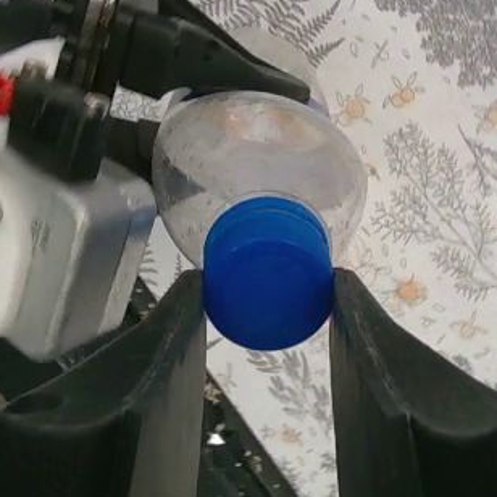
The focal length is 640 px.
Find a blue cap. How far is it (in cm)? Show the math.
Position in the image: (268, 275)
Opposite edges: (268, 197), (268, 349)
Size in the image = 349 − 197 = 152 px
Actual size ≈ 3.4 cm
Distance = focal length × actual size ÷ size in the image = 640 × 3.4 ÷ 152 = 14.3 cm
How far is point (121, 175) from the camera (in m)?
0.14
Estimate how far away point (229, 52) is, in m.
0.22
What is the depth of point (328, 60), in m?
0.44
